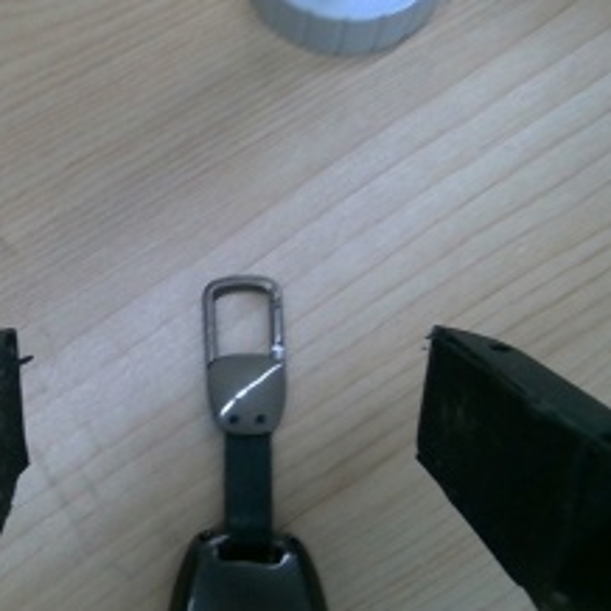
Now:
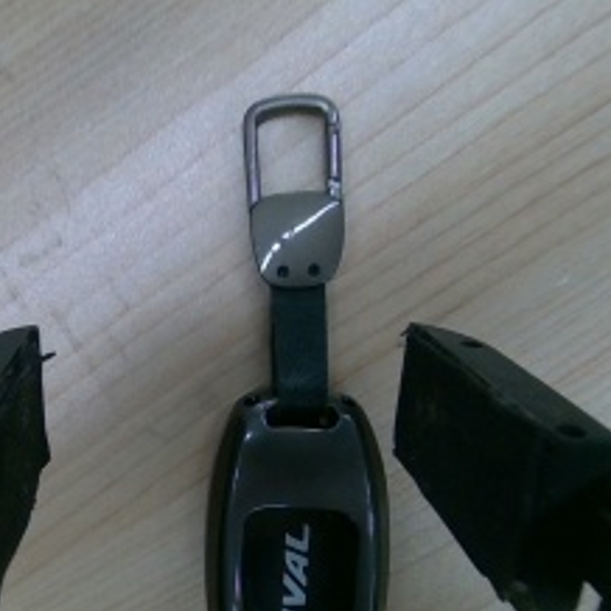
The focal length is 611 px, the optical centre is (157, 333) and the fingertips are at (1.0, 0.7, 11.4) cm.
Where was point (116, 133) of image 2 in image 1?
[98, 300]
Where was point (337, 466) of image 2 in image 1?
[284, 602]
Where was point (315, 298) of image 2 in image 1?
[262, 445]
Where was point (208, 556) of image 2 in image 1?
out of view
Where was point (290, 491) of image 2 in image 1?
out of view
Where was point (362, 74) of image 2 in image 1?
[300, 262]
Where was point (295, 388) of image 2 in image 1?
[245, 526]
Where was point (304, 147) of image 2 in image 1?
[252, 317]
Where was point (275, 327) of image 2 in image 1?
[229, 471]
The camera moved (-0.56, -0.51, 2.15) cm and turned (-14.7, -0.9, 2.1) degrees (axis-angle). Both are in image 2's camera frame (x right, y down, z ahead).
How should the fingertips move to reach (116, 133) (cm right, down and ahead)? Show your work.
Same point in image 1: (98, 300)
Lens distortion: small
Without the rotation = (98, 300) rotated by (14.7, 0.9, -2.1) degrees = (101, 139)
Parallax in x = 101 - 116 = -15 px
Pixels from centre = 101 - 157 = -56 px
Depth = (focal length × move right - pixels from centre × move ahead) / parallax = (611 × (-0.56) - (-56) × 2.15) / (-15) = (-342.16 - (-120.4)) / (-15) = -221.76 / (-15) = 14.8 cm
Right of the camera = (x - centre x) × depth / focal length = (116 - 157) × 14.8 / 611 = -1.0 cm
Down from the camera = (y - centre y) × depth / focal length = (133 - 333) × 14.8 / 611 = -4.8 cm
From the fingertips = (right, down, depth) - fingertips = (-1.0, -4.8, 14.8) - (1.0, 0.7, 11.4) = (-2.0, -5.5, 3.4) cm
Between the fingers? no
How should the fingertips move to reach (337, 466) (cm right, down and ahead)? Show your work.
Same point in image 1: (284, 602)
Lens distortion: small
Without the rotation = (284, 602) rotated by (14.7, 0.9, -2.1) degrees = (291, 427)
Parallax in x = 291 - 337 = -46 px
Pixels from centre = 291 - 157 = 134 px
Depth = (focal length × move right - pixels from centre × move ahead) / parallax = (611 × (-0.56) - 134 × 2.15) / (-46) = (-342.16 - 288.1) / (-46) = -630.26 / (-46) = 13.7 cm
Right of the camera = (x - centre x) × depth / focal length = (337 - 157) × 13.7 / 611 = 4.0 cm
Down from the camera = (y - centre y) × depth / focal length = (466 - 333) × 13.7 / 611 = 3.0 cm
From the fingertips = (right, down, depth) - fingertips = (4.0, 3.0, 13.7) - (1.0, 0.7, 11.4) = (3.0, 2.3, 2.3) cm
Between the fingers? no
